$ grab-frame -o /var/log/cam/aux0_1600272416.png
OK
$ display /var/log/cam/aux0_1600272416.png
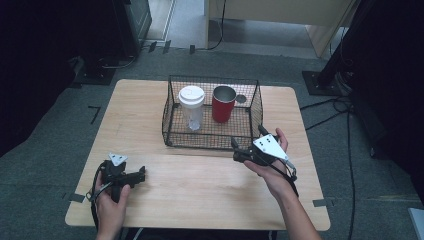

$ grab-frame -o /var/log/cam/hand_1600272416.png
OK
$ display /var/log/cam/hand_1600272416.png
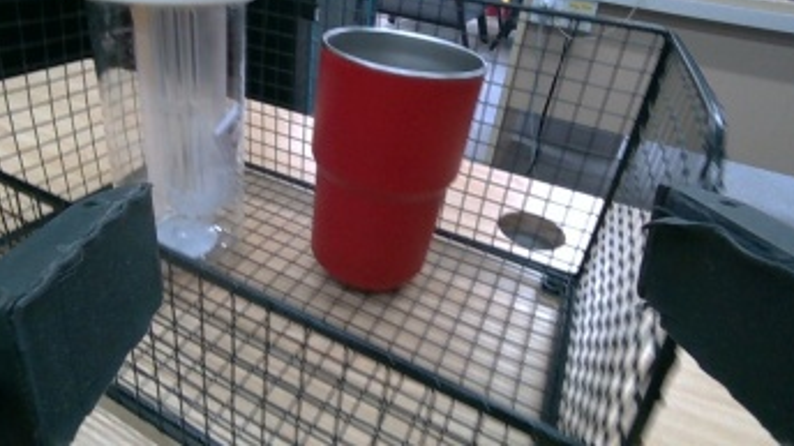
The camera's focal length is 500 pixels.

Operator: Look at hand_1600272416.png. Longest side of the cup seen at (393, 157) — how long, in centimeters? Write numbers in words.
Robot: Fifteen centimetres.
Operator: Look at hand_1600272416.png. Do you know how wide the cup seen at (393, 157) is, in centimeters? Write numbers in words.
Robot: Eight centimetres.
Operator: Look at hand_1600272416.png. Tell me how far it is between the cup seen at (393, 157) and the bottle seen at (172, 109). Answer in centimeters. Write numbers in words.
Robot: Eleven centimetres.
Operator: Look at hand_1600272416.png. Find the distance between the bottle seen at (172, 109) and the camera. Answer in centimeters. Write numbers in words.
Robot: Twenty-four centimetres.
